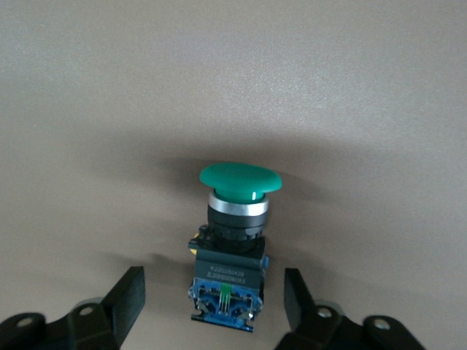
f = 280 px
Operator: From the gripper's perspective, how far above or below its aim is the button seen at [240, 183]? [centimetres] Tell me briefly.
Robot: Jog 6.1 cm up.
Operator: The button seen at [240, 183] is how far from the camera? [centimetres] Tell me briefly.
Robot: Its depth is about 12.5 cm.
